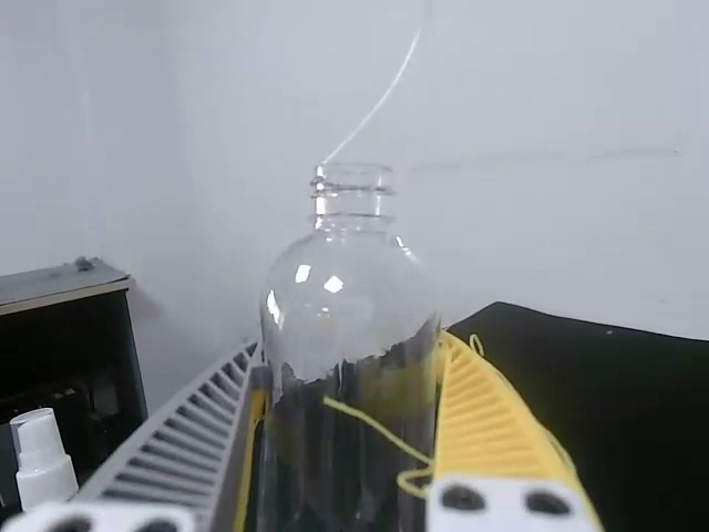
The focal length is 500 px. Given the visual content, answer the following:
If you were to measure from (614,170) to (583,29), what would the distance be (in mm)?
123

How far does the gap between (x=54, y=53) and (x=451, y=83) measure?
0.877 metres

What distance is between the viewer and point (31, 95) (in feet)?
3.321

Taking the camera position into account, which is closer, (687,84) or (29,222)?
(687,84)

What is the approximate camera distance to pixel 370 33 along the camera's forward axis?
1.936 ft

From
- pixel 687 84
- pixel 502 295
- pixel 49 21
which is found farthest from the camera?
pixel 49 21

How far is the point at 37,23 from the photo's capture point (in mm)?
989

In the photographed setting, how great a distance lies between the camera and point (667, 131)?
1.325 feet

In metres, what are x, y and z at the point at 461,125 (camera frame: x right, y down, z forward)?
(0.126, -0.141, 0.532)

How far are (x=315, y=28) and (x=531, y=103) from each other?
0.311 metres

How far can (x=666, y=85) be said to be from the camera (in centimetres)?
39.8

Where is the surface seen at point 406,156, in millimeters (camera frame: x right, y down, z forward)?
(75, -120, 591)

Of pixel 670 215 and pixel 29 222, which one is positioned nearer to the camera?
pixel 670 215

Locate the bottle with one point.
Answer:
[345,300]

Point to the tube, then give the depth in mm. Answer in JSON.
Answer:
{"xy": [377, 105], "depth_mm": 605}

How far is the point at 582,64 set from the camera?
17.28 inches

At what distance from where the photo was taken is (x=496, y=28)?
1.592 ft

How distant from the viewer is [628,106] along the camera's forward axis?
1.378ft

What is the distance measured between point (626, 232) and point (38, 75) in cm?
108.3
